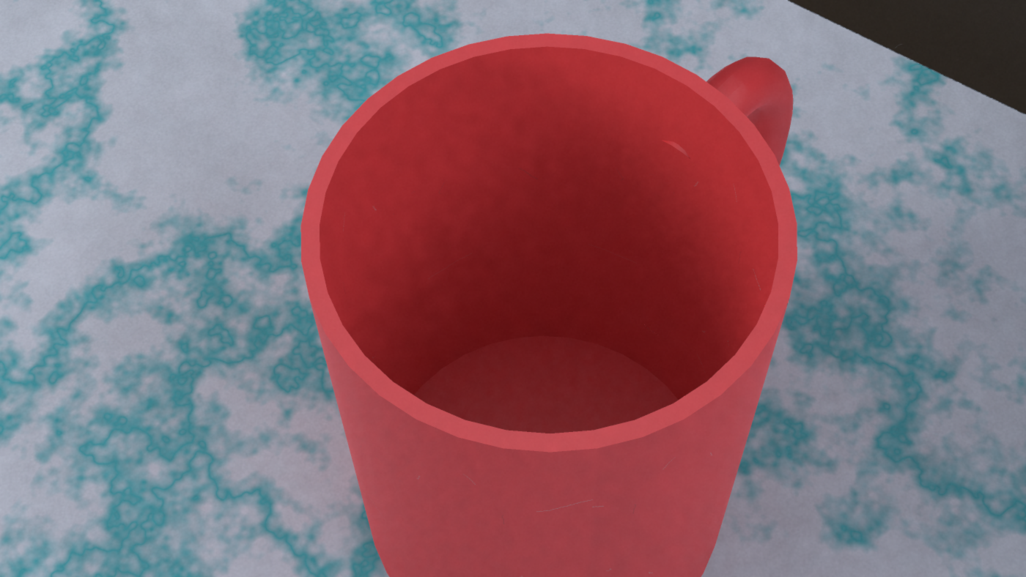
(1) Depth estimate for pixel <506, 278>, please. No need to be exact. Write numbers in words.
Solution: Three hundred twenty-one millimetres
(2) I want to know how far the mug at <552, 302> is from the camera. No need to be exact. Write numbers in words.
Solution: Three hundred thirty-one millimetres
(3) Measure how far pixel <477, 185> and the mug at <552, 302> are from each other. No need to be exact. Write numbers in words.
Solution: Fifty-three millimetres
(4) ok so pixel <477, 185> and pixel <270, 411>, which one is further away from the camera in this shot
Solution: Pixel <270, 411>
(5) Note to self: check how much farther pixel <366, 20> is from the camera than pixel <722, 150>. No need to be exact. Write numbers in words.
Solution: One hundred forty-eight millimetres
(6) Need the closer of pixel <222, 392> and pixel <686, 119> to the camera.
Solution: Pixel <686, 119>
